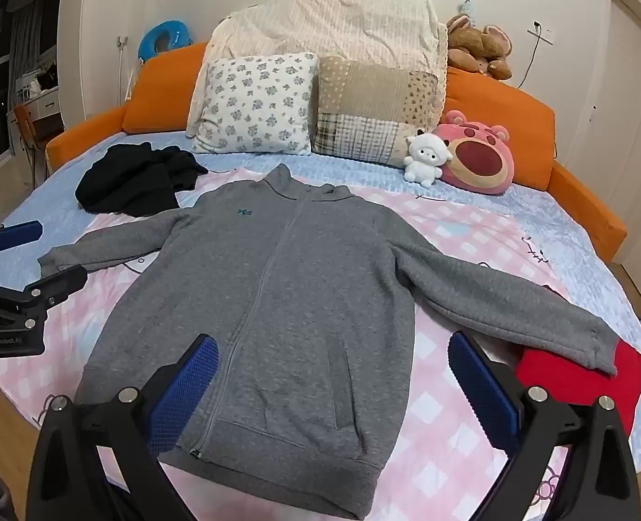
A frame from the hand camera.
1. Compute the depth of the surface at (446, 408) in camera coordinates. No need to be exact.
0.27 m
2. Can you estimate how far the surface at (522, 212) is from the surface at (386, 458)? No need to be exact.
0.90 m
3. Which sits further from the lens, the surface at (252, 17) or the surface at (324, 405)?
the surface at (252, 17)
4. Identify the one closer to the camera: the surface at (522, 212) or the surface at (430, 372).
the surface at (430, 372)
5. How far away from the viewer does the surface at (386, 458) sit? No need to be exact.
0.22 m
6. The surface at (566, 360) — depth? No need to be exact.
0.26 m
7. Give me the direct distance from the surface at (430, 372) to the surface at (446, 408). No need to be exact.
0.05 m
